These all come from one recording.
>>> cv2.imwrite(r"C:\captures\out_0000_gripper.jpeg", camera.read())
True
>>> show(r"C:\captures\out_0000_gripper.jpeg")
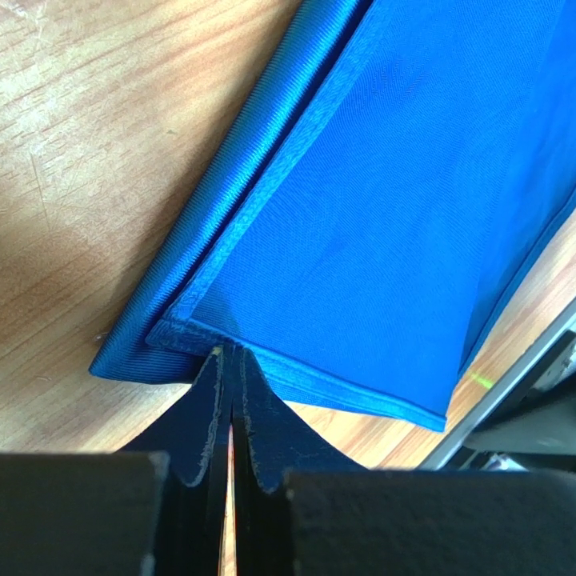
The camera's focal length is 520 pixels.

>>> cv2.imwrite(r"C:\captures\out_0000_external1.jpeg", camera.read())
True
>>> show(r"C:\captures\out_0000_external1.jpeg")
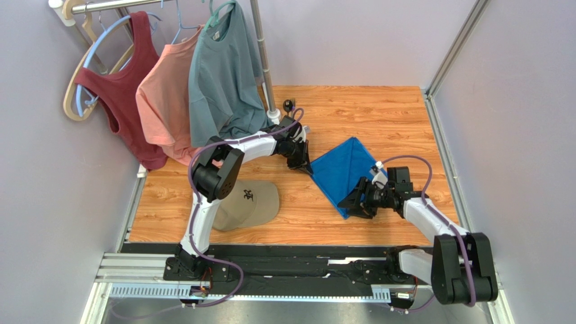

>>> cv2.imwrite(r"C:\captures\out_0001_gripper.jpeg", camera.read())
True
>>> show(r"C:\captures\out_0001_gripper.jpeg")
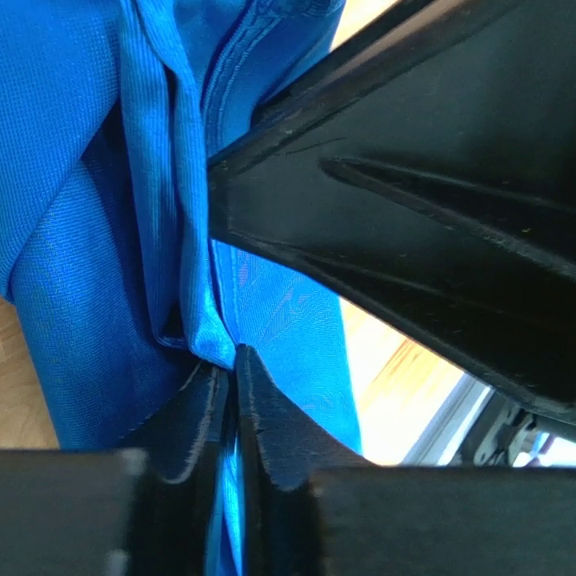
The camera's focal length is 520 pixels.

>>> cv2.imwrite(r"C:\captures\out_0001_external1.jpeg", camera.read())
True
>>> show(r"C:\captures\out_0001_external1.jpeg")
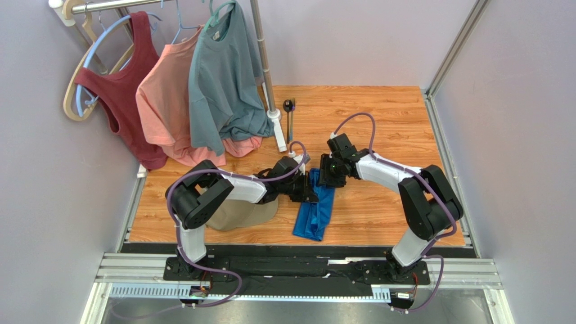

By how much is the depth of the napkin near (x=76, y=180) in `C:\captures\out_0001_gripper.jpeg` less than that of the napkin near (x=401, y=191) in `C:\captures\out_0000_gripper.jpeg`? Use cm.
6.7 centimeters

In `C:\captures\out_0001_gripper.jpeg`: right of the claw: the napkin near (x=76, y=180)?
nope

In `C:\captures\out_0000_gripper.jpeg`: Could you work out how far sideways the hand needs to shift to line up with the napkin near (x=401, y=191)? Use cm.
right by 5.6 centimeters

